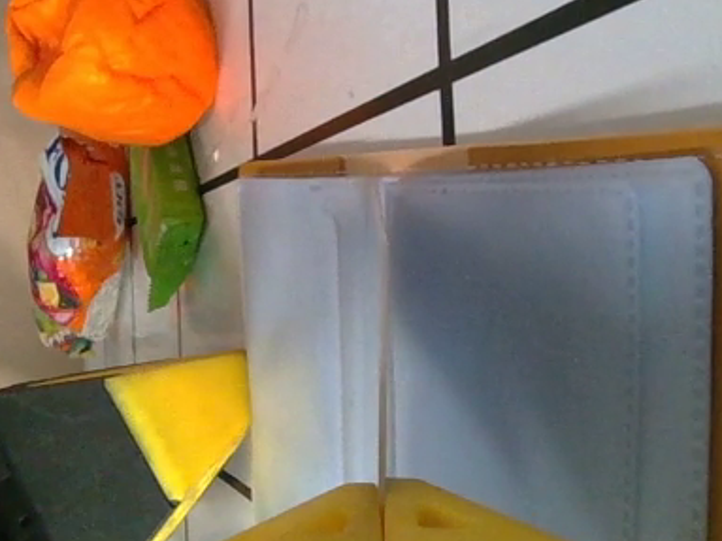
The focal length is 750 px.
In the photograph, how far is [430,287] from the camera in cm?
12.1

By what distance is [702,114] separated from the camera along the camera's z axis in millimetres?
85

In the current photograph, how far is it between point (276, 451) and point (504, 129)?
9.8 centimetres

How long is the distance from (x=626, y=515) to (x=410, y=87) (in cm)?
8.6

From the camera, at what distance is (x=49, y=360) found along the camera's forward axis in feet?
2.140

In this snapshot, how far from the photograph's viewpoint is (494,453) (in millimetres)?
110

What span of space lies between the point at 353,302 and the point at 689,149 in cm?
7.4

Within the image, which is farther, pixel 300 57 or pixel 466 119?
pixel 300 57

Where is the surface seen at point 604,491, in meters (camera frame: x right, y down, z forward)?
(0.030, 0.027, 0.091)

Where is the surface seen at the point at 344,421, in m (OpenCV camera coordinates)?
(-0.003, 0.030, 0.147)

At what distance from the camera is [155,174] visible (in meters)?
0.268

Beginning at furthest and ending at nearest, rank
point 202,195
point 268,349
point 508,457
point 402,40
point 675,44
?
1. point 202,195
2. point 268,349
3. point 402,40
4. point 508,457
5. point 675,44

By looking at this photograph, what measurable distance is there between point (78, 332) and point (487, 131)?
13.57 inches

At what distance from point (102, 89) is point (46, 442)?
0.102 metres

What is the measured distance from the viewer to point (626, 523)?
3.49 inches

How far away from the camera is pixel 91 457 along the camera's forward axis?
0.589 ft

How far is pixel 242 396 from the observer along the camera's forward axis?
7.75 inches

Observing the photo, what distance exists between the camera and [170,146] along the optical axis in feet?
0.895

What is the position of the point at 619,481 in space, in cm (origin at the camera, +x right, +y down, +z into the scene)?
(3.1, 2.5, 8.9)

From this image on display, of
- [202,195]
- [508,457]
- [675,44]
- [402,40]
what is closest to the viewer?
[675,44]

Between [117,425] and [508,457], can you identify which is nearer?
[508,457]

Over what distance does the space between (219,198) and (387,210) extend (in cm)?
13.4

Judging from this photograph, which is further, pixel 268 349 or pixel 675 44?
pixel 268 349
